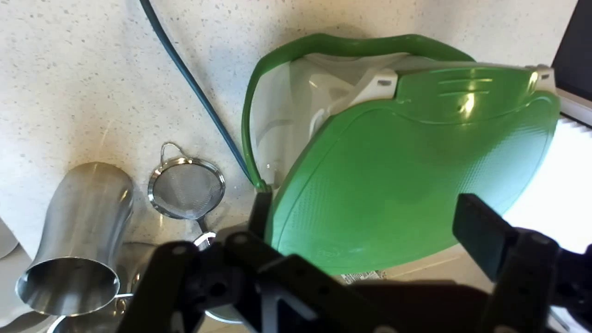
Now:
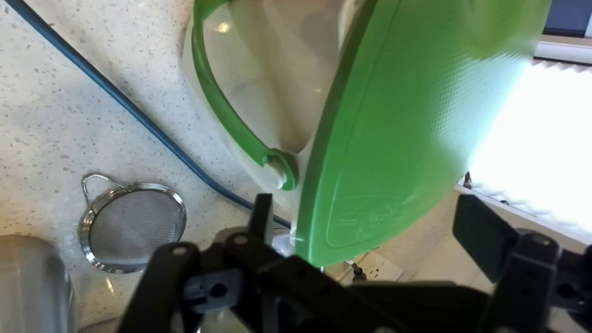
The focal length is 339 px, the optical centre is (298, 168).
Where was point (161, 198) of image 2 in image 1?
[209, 174]
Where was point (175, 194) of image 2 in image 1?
[221, 175]
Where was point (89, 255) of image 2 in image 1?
[150, 195]
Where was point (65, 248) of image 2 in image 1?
[138, 185]
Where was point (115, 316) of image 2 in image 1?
[153, 243]
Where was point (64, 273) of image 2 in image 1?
[130, 200]
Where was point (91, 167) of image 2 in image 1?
[171, 138]
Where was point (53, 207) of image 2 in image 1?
[140, 156]
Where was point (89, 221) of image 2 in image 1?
[158, 172]
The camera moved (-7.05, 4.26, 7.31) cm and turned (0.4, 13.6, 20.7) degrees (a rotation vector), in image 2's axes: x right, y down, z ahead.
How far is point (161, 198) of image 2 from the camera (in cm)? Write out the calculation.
In image 1: (209, 174)
Lens distortion: small
Without the rotation = (209, 174) rotated by (-0.4, -13.6, -20.7) degrees = (127, 226)
Parallax in x = 127 − 161 = -34 px
Pixels from centre = 127 − 298 = -171 px
Depth = (focal length × move right − pixels from centre × move ahead) / parallax = (339 × (-7.05) − (-171) × 7.31) / (-34) = (-2389.95 − (-1250.01)) / (-34) = -1139.94 / (-34) = 33.5 cm
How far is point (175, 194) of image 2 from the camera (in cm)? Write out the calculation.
In image 1: (221, 175)
Lens distortion: small
Without the rotation = (221, 175) rotated by (-0.4, -13.6, -20.7) degrees = (140, 222)
Parallax in x = 140 − 175 = -35 px
Pixels from centre = 140 − 298 = -158 px
Depth = (focal length × move right − pixels from centre × move ahead) / parallax = (339 × (-7.05) − (-158) × 7.31) / (-35) = (-2389.95 − (-1154.98)) / (-35) = -1234.97 / (-35) = 35.3 cm
